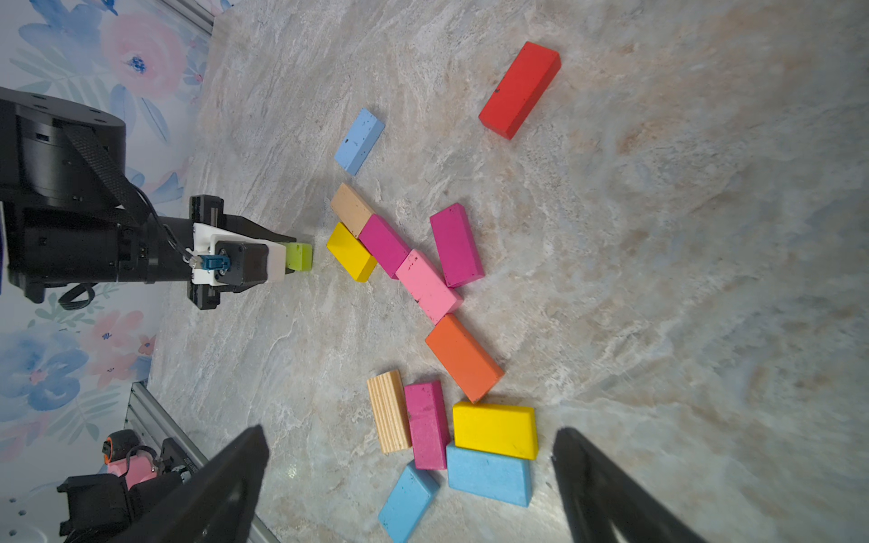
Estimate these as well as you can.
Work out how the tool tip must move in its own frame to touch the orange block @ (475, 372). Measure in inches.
right by 1.7 inches; down by 3.1 inches; forward by 4.4 inches
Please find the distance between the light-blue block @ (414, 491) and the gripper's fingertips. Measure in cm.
approximately 19.0 centimetres
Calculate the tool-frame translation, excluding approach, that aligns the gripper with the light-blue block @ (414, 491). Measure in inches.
left by 0.1 inches; down by 6.7 inches
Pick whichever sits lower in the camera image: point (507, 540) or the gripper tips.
point (507, 540)
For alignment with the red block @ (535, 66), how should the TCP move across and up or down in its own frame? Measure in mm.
right by 89 millimetres; up by 115 millimetres
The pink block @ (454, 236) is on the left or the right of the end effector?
right
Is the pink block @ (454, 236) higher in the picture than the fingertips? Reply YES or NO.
YES
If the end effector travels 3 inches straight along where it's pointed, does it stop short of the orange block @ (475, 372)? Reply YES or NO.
YES
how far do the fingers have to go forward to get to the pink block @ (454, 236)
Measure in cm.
approximately 17.6 centimetres
